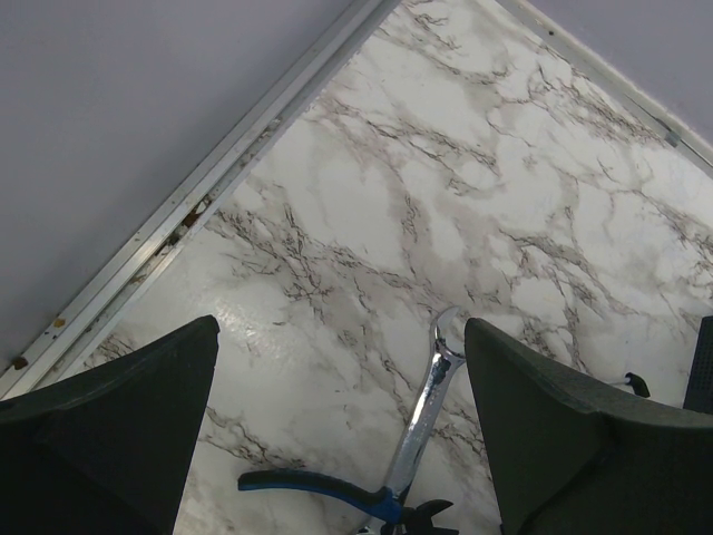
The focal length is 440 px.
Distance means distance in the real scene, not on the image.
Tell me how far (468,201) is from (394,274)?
0.10m

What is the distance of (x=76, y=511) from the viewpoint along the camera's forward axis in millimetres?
76

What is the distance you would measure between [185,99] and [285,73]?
125 millimetres

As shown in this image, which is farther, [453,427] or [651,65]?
[651,65]

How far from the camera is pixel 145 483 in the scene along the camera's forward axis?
9.9 centimetres

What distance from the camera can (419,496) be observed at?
32.3cm

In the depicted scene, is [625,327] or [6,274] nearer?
[6,274]

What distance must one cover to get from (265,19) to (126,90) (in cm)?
13.5

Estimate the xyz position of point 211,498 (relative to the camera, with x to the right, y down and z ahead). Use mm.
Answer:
(-99, 151, 289)

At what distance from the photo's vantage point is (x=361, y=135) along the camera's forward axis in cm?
37.6

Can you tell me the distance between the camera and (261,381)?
1.026 feet

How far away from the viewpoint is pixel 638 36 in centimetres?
44.5

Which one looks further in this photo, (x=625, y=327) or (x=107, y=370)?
(x=625, y=327)

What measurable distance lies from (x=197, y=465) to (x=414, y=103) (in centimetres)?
34.3

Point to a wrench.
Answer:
(429, 389)

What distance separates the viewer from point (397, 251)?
36.1 cm

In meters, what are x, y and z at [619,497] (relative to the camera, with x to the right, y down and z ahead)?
(0.037, 0.032, 0.062)

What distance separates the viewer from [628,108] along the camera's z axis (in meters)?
0.47
